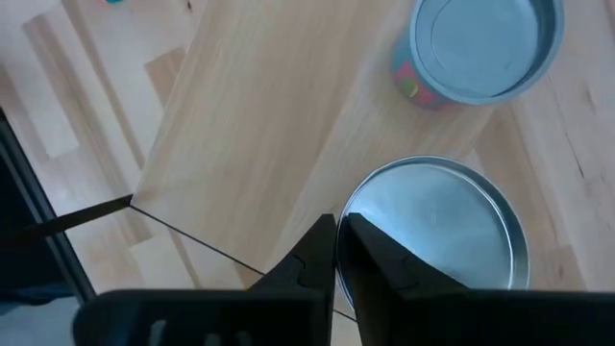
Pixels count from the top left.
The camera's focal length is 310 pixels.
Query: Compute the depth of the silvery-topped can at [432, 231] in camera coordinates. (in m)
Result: 0.124 metres
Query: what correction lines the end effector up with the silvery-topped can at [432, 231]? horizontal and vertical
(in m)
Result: 0.038 metres right, 0.009 metres down
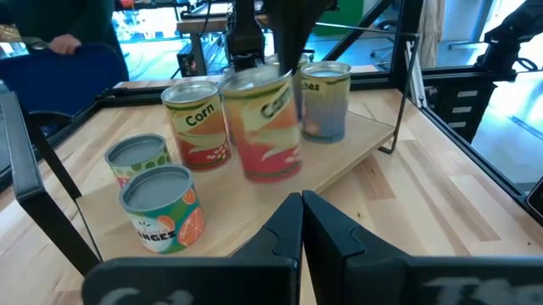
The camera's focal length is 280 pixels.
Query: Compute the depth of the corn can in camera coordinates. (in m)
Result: 0.320 metres
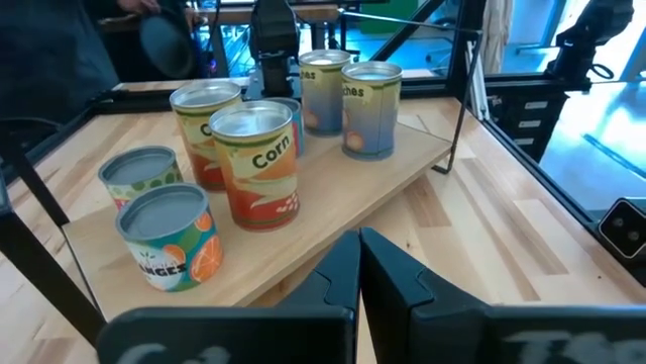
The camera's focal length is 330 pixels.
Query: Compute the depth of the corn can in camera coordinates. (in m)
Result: 0.257 metres
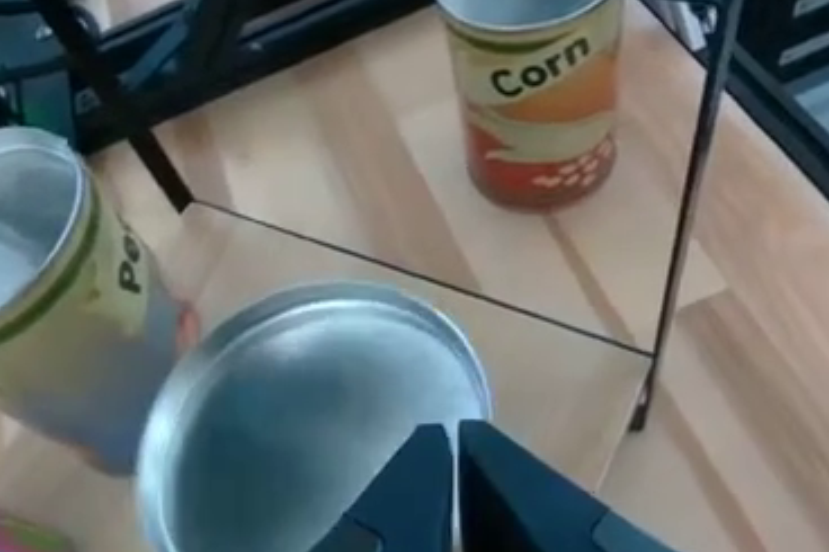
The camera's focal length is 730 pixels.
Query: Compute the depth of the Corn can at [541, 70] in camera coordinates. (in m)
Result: 0.229 metres
